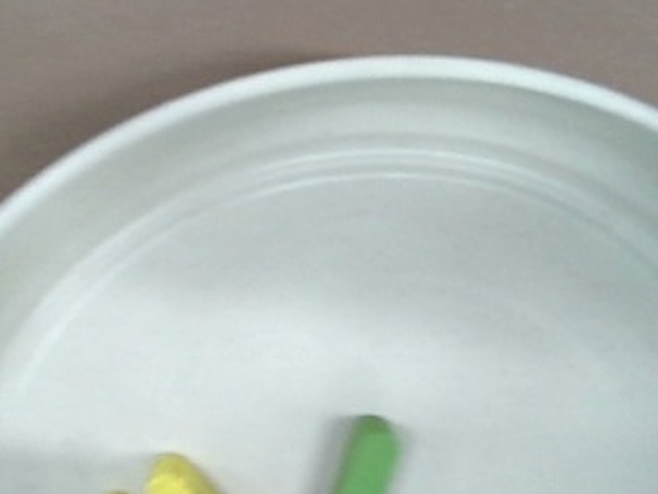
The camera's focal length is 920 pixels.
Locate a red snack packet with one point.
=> Red snack packet not found
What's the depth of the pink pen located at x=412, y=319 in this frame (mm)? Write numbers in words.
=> Not in frame
